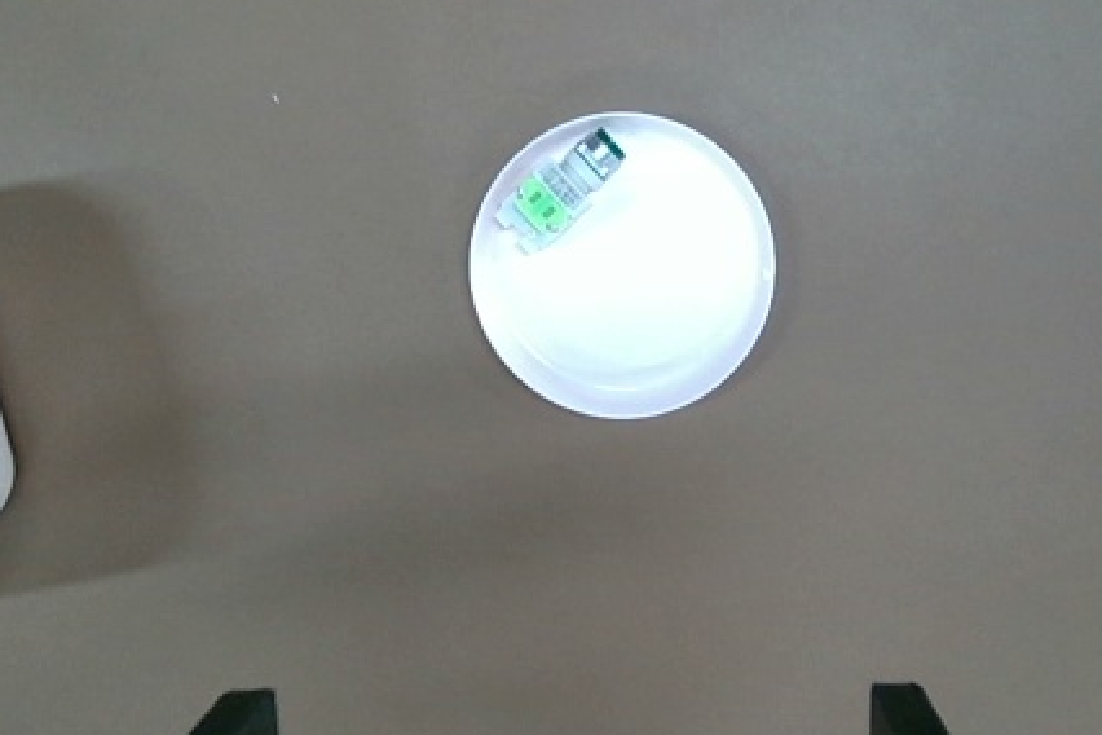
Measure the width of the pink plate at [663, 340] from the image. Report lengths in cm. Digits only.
18.6

